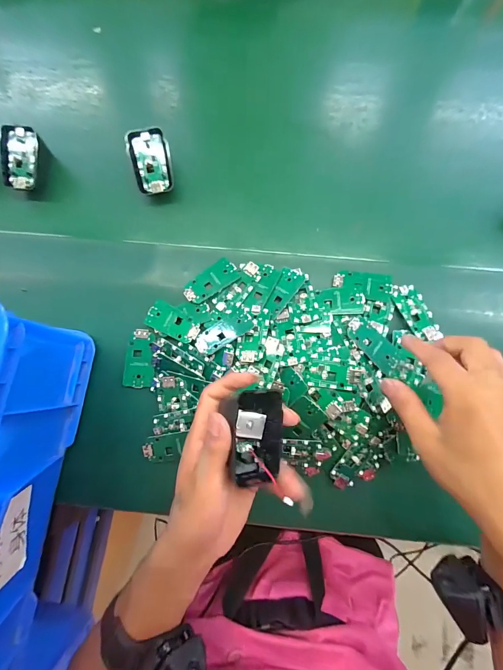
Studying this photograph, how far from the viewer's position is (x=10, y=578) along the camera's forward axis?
0.282 meters

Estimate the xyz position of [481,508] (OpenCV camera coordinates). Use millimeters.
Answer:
(160, 120, 217)

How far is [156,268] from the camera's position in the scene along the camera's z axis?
1.819 ft

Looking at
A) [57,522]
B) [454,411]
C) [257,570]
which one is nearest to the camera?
[454,411]

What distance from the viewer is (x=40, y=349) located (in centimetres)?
26.6

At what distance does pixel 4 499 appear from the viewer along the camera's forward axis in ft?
0.767

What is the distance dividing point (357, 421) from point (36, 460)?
305 millimetres

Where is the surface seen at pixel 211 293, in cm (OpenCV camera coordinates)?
(-4.5, -4.7, 35.2)

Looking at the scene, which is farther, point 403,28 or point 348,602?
point 403,28

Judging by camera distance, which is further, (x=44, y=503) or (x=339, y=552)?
(x=339, y=552)

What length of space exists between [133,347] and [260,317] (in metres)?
0.144

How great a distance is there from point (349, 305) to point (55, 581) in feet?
2.025

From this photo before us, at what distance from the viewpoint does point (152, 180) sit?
363mm

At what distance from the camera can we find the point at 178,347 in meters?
0.334

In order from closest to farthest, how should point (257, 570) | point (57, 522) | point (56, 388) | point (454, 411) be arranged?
point (454, 411) → point (56, 388) → point (257, 570) → point (57, 522)

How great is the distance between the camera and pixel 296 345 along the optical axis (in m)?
0.324

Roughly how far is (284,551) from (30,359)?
376mm

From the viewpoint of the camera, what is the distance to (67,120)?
0.409 m

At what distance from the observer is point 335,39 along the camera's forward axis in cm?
52.7

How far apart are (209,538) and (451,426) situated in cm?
19.8

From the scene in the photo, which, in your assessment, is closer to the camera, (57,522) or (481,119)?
(481,119)

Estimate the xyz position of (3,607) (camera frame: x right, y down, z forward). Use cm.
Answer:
(-21.1, 23.1, 26.7)

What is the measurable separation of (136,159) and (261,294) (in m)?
0.212
